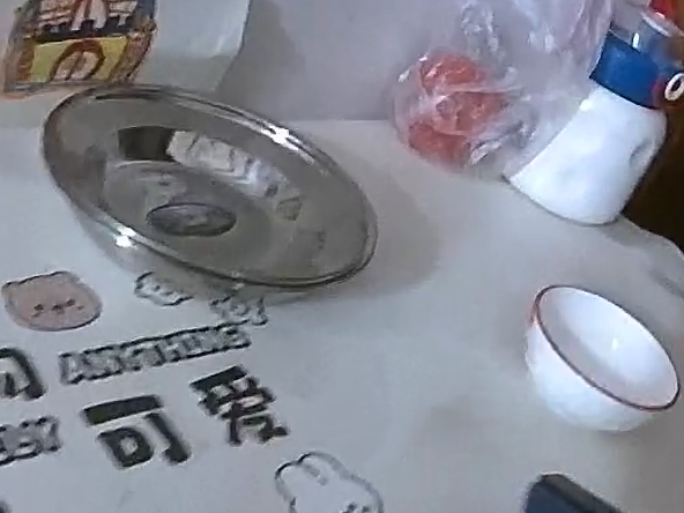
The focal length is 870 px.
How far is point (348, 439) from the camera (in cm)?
33.8
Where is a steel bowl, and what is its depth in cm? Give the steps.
Pixel: (184, 183)
Edge pixels: (43, 147), (374, 240)
Span in the image = √((374 - 43)² + (240 - 147)²) = 344 px
True span ≈ 15.8 cm
Depth = focal length · true span / span in the image = 870 · 15.8 / 344 = 40.0 cm
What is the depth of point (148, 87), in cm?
45.1
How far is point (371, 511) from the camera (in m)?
0.313
